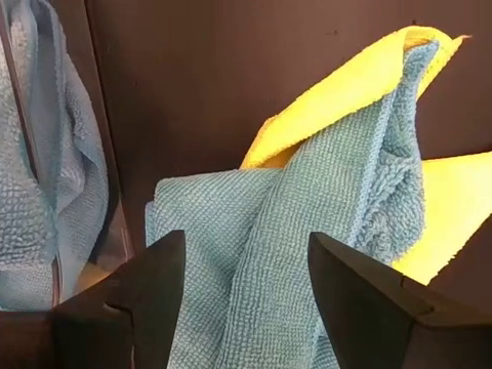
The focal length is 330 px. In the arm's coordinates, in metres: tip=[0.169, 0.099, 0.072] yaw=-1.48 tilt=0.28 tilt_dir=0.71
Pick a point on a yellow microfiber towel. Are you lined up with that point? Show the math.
Yellow microfiber towel: at (470, 180)
Going straight down, the gripper lands at: (256, 225)
Error right in the picture ≈ 0.099 m
Error up in the picture ≈ 0.015 m
Picture right, in the arm's axes = (cos(yaw), sin(yaw)) = (cos(-1.48), sin(-1.48)) = (0.091, -0.996)
Picture up, in the arm's axes = (-sin(yaw), cos(yaw)) = (0.996, 0.091)
Move = error right × picture right + error up × picture up = 0.099 × (0.091, -0.996) + 0.015 × (0.996, 0.091) = (0.024, -0.097) m
Goal = tip + move = (0.169, 0.099) + (0.024, -0.097) = (0.193, 0.002) m
Distance to move = √(0.024² + (-0.097)²) = 0.100 m
Lined up (within 0.02 m)? 0.100 ≥ 0.02, so no
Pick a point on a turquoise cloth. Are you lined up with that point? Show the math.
Turquoise cloth: at (343, 193)
Going straight down, the gripper lands at: (256, 225)
Error right in the picture ≈ 0.034 m
Error up in the picture ≈ 0.013 m
Picture right, in the arm's axes = (cos(yaw), sin(yaw)) = (cos(-1.48), sin(-1.48)) = (0.091, -0.996)
Picture up, in the arm's axes = (-sin(yaw), cos(yaw)) = (0.996, 0.091)
Move = error right × picture right + error up × picture up = 0.034 × (0.091, -0.996) + 0.013 × (0.996, 0.091) = (0.016, -0.033) m
Goal = tip + move = (0.169, 0.099) + (0.016, -0.033) = (0.185, 0.066) m
Distance to move = √(0.016² + (-0.033)²) = 0.037 m
Lined up (within 0.02 m)? 0.037 ≥ 0.02, so no
